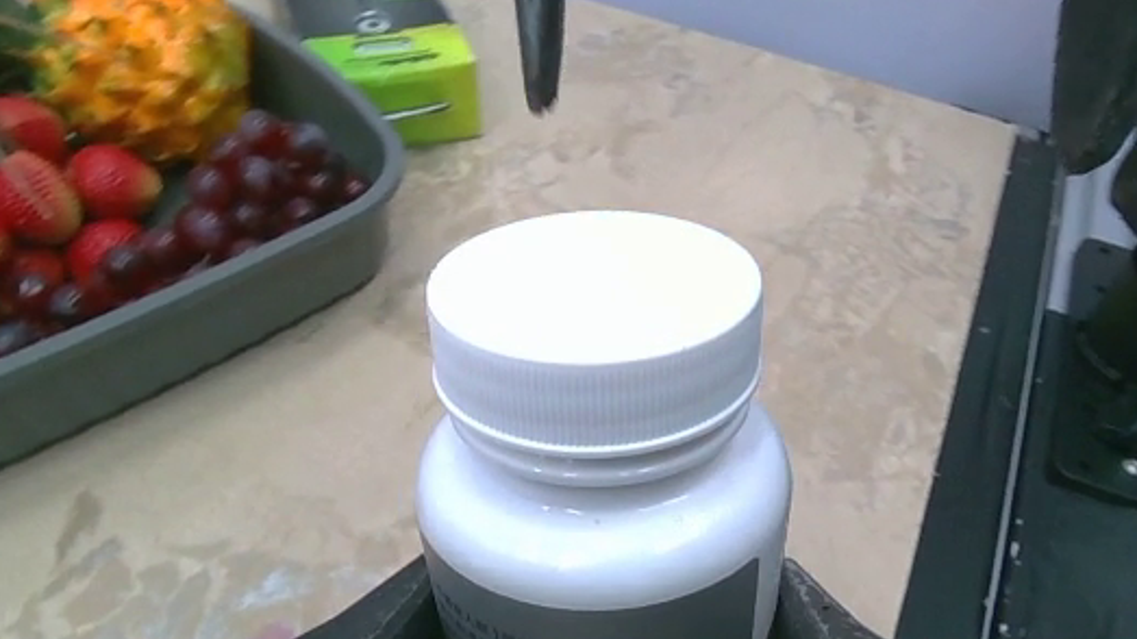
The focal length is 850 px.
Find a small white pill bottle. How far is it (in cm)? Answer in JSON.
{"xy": [605, 470], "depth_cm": 9.1}
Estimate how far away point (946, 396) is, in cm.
44.0
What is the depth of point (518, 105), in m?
0.572
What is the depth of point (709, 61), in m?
0.635
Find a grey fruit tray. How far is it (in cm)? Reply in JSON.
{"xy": [20, 405], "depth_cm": 33.4}
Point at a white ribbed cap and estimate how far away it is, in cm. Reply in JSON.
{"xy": [594, 331], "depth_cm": 8.8}
